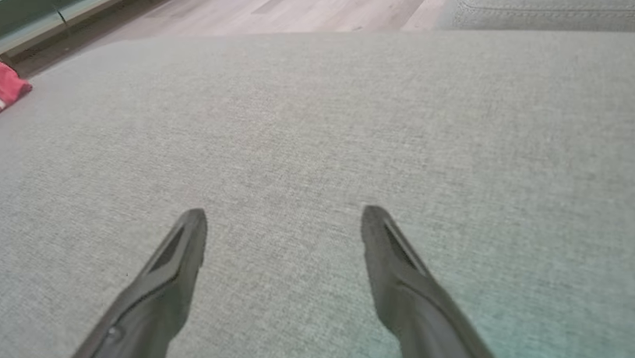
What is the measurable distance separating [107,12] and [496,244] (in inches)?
105.40

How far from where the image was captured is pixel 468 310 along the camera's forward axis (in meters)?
0.12

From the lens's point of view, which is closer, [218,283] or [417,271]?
[417,271]

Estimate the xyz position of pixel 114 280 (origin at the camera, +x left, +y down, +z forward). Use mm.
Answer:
(83, 42, 148)

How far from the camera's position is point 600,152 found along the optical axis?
155 mm

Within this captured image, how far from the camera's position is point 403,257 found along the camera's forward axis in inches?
3.43

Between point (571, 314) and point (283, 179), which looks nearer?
point (571, 314)

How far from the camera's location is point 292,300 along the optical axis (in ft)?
0.42

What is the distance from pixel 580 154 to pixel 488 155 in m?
0.03

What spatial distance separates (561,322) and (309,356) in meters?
0.07

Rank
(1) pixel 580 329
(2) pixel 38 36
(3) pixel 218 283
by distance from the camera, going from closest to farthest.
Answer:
(1) pixel 580 329 → (3) pixel 218 283 → (2) pixel 38 36

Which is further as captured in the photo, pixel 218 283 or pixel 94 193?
pixel 94 193

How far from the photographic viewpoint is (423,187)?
0.511 feet

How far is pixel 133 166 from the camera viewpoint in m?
0.21

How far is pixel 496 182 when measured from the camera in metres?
0.15

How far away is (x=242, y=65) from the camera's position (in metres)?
0.30

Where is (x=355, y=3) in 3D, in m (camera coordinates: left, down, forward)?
(-0.144, -0.675, 1.512)

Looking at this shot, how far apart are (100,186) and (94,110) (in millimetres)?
115

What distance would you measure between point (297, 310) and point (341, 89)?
0.15 metres

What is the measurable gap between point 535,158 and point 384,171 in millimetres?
57

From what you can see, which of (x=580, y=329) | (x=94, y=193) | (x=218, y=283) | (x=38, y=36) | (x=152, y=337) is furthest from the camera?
(x=38, y=36)

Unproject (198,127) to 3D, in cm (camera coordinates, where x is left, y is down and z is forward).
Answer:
(7.2, -3.1, 22.7)

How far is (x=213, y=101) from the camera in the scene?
0.25 metres
